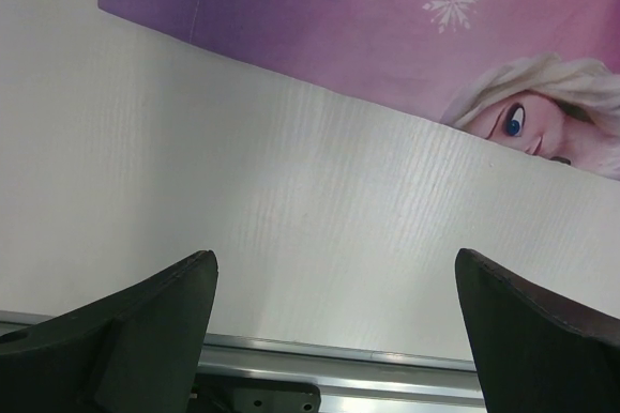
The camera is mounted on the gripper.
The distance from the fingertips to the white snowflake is 0.178 m.
